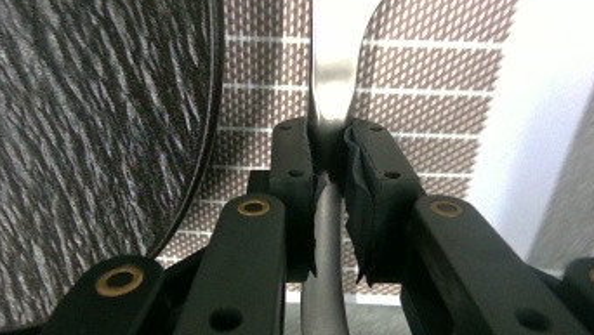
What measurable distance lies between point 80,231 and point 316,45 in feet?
0.30

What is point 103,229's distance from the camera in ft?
0.38

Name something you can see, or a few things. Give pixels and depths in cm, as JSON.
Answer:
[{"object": "metal butter knife", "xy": [332, 72], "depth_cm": 9.4}]

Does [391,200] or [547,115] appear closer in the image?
[391,200]

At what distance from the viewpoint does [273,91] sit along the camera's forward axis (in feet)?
0.35

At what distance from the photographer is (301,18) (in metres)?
0.09

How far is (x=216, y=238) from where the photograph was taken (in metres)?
0.07

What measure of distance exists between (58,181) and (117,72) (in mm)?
43

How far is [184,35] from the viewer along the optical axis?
0.08 metres

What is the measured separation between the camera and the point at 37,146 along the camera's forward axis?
109 millimetres

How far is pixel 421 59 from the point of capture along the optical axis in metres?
0.10

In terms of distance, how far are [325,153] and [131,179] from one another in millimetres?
56

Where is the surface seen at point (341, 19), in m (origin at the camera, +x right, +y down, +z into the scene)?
(0.010, -0.034, 0.086)

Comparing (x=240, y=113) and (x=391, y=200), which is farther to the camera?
(x=240, y=113)

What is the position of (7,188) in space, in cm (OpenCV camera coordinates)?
(-8.9, 0.6, 11.6)

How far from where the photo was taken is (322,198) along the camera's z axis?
105 mm

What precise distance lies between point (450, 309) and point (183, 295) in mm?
46
